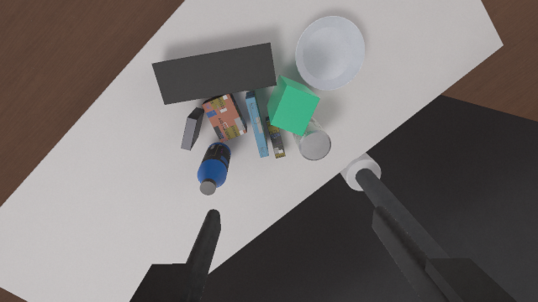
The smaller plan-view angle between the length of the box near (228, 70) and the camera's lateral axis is 9 degrees.
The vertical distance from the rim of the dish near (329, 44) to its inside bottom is 0.022 m.
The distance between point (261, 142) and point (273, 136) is 0.057 m.
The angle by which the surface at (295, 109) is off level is 0 degrees.
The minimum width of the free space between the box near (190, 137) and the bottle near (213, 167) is 0.033 m.
